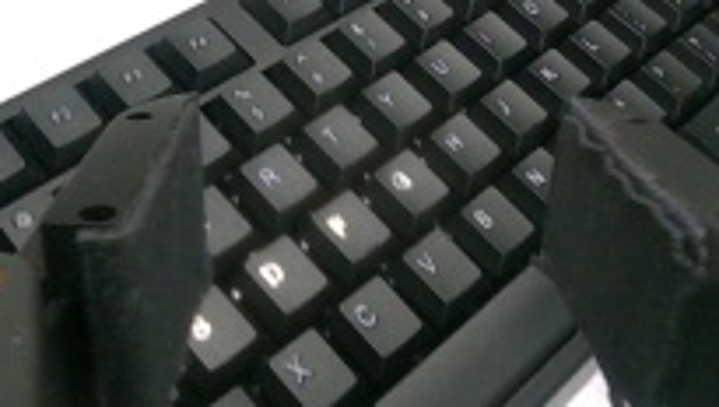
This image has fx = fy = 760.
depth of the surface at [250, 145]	173 millimetres
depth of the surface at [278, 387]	144 millimetres
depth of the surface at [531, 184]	181 millimetres
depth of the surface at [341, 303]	154 millimetres
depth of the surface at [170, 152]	96 millimetres
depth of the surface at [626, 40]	217 millimetres
